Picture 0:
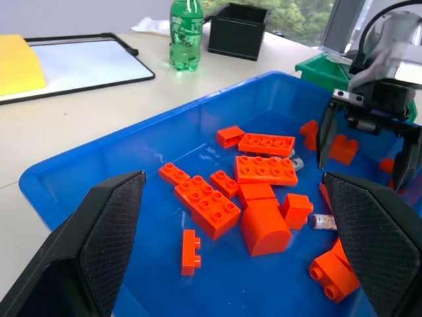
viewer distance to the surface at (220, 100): 30.1 centimetres
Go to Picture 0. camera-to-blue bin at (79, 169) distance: 20.0 centimetres
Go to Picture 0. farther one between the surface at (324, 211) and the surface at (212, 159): the surface at (212, 159)
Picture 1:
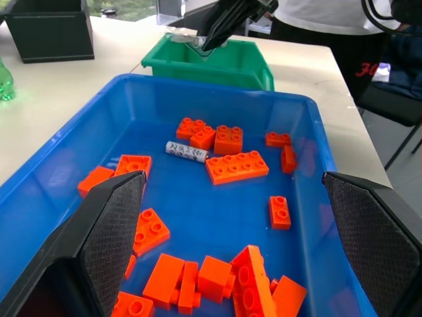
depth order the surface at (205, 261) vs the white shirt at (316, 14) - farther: the white shirt at (316, 14)
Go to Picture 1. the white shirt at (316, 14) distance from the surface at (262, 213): 82.3 centimetres
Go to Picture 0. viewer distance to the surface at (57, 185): 19.1 centimetres
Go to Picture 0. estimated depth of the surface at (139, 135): 23.1 centimetres
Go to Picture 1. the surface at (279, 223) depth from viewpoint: 22.0 centimetres
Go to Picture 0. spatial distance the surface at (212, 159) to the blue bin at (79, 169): 14.3 centimetres
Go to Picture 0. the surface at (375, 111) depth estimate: 25.9 centimetres
